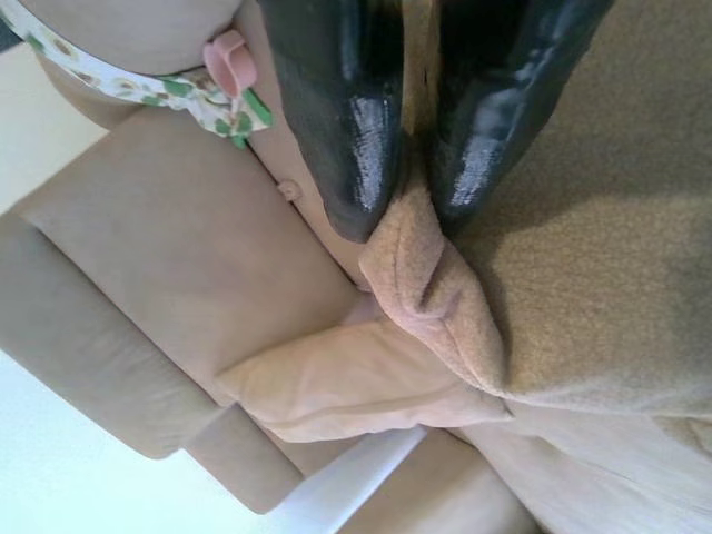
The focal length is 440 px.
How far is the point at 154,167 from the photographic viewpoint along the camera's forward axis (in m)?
0.84

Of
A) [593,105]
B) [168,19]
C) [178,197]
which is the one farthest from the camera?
[178,197]

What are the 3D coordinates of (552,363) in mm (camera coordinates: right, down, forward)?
(39, 18, 91)

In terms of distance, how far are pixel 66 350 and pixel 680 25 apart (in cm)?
104.4

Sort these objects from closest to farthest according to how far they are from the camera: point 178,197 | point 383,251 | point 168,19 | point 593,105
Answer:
point 383,251
point 593,105
point 168,19
point 178,197

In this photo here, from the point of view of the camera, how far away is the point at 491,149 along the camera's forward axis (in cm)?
6.3

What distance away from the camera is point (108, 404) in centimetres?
92.4

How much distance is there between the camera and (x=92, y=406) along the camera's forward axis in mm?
921

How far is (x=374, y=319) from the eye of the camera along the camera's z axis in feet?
2.58

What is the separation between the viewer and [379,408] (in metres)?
0.81

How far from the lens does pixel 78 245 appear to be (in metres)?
0.86

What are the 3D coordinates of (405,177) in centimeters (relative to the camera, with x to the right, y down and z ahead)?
(0.7, -1.6, 7.4)

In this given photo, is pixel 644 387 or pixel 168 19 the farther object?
pixel 168 19

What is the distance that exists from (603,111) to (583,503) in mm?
1028

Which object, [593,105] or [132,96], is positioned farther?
[132,96]

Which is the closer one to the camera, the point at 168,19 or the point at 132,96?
the point at 168,19

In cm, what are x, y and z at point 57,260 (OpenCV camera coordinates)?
(-58.8, -3.0, 86.4)

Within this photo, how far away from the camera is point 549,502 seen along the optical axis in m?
1.07

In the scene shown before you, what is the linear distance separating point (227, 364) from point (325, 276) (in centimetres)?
28.3

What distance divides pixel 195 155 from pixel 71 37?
0.951ft

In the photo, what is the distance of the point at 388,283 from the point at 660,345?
5.8cm

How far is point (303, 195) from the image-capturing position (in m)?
0.83

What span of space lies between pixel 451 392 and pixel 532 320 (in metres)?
0.68
